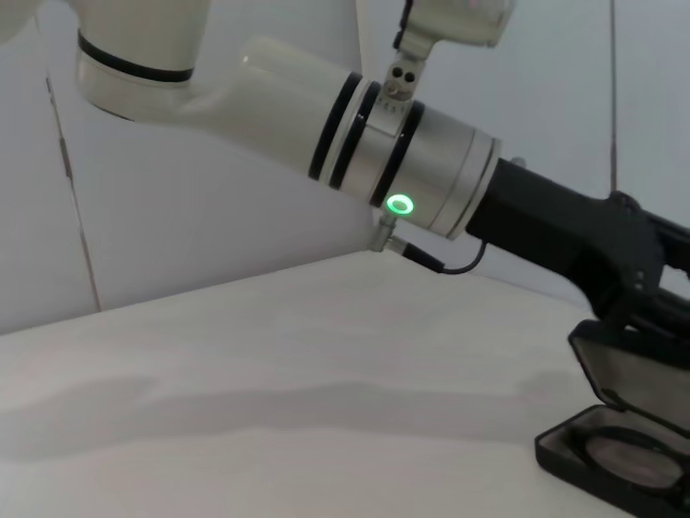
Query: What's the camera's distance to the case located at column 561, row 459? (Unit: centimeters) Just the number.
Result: 39.2
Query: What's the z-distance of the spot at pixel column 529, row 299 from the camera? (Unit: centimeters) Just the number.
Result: 68.0
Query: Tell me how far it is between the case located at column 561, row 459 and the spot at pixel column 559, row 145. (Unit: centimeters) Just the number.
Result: 33.7
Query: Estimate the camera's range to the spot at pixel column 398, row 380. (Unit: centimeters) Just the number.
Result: 53.0
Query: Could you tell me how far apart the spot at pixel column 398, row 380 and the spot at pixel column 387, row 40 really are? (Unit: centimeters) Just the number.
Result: 44.9
